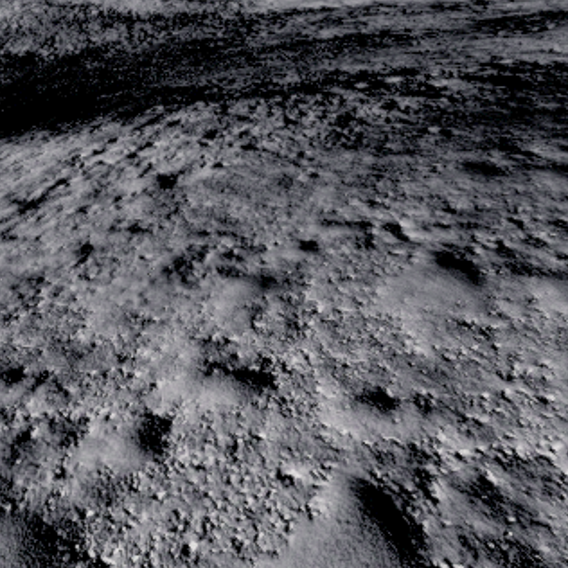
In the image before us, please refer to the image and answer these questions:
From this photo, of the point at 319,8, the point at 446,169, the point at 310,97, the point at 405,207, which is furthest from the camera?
the point at 319,8

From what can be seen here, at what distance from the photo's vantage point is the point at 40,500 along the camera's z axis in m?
5.04

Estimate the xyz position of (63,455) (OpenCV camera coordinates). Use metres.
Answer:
(-1.84, 1.45, 5.49)

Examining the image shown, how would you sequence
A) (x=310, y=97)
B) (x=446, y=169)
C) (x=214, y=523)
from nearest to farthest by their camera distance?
(x=214, y=523) < (x=446, y=169) < (x=310, y=97)

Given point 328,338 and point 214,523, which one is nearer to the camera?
point 214,523

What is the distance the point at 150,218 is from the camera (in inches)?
461

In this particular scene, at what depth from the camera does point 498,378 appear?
512 centimetres

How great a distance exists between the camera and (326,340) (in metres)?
6.34

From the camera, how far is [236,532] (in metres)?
4.29

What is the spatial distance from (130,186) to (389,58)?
19.4m

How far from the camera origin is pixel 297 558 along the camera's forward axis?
399 cm

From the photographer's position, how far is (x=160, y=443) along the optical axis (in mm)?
5361

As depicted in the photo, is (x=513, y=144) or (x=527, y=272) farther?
(x=513, y=144)

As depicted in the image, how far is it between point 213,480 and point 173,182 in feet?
34.0

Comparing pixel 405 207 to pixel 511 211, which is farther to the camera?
pixel 405 207

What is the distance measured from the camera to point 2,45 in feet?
257

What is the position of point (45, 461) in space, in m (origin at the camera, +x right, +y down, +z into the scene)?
(-1.98, 1.48, 5.47)

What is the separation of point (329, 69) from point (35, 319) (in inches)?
990

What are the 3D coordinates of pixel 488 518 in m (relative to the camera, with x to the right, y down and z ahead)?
(1.40, 1.59, 3.89)

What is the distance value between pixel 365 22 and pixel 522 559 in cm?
5141

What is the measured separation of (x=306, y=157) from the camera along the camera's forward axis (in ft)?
46.2

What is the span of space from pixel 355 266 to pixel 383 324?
1634 millimetres

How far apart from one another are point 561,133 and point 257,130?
995 cm
